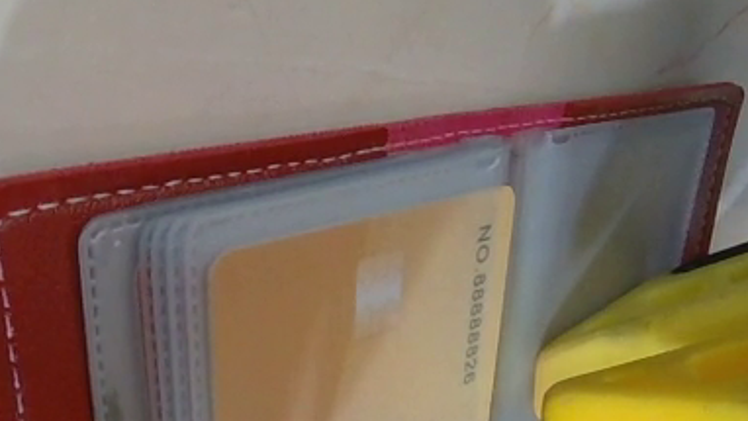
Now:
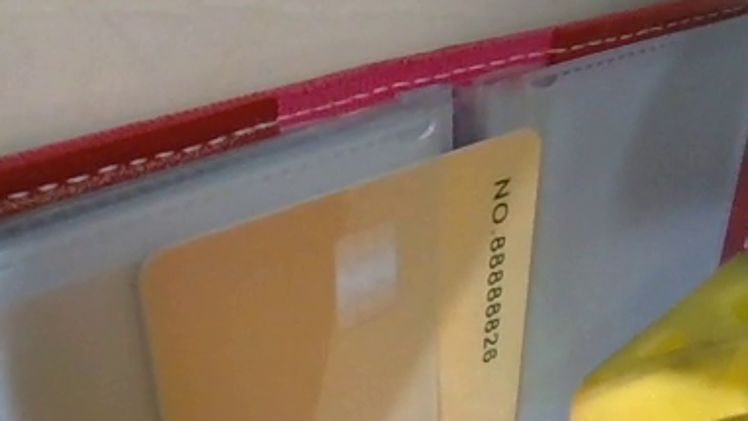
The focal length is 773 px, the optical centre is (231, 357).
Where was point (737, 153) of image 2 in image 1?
[697, 211]
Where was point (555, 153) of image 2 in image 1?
[569, 198]
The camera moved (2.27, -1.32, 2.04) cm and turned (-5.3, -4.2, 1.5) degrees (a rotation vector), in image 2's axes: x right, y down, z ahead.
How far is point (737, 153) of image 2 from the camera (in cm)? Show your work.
Match in image 1: (697, 211)
Lens distortion: small
Corrected for the turn = (697, 211) rotated by (5.3, 4.2, -1.5) degrees = (785, 112)
Disparity in x = 785 − 737 = 48 px
Pixels from centre = 785 − 231 = 554 px
Depth = (focal length × move right − pixels from centre × move ahead) / disparity = (773 × 2.27 − 554 × 2.04) / 48 = (1754.71 − 1130.16) / 48 = 624.55 / 48 = 13.0 cm
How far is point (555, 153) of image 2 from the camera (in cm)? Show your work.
Match in image 1: (569, 198)
Lens distortion: small
Corrected for the turn = (569, 198) rotated by (5.3, 4.2, -1.5) degrees = (643, 104)
Disparity in x = 643 − 555 = 88 px
Pixels from centre = 643 − 231 = 412 px
Depth = (focal length × move right − pixels from centre × move ahead) / disparity = (773 × 2.27 − 412 × 2.04) / 88 = (1754.71 − 840.48) / 88 = 914.23 / 88 = 10.4 cm
